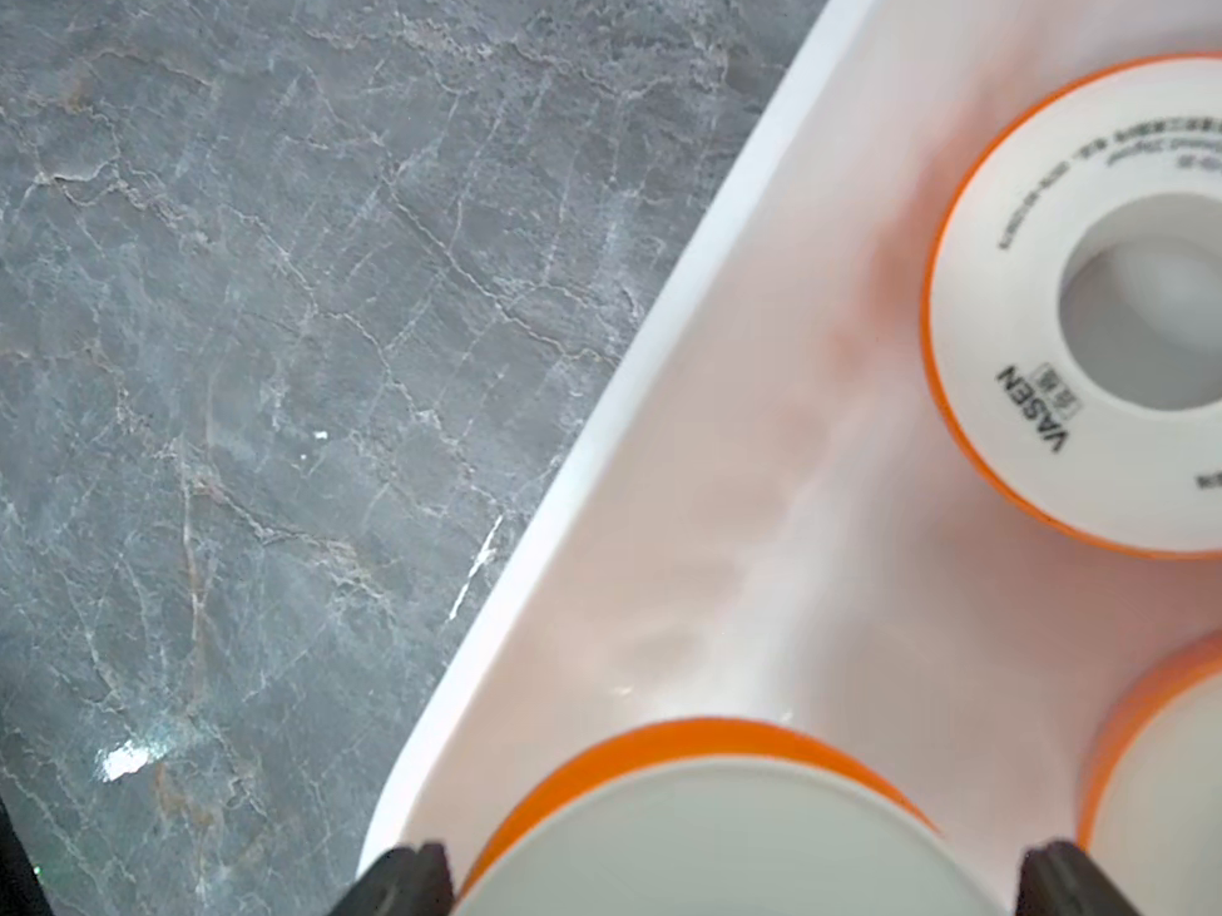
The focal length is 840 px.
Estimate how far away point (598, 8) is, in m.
0.205
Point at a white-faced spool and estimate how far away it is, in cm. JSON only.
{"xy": [1193, 300], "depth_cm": 13.9}
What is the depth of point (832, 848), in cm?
8.2
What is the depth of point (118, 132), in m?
0.268
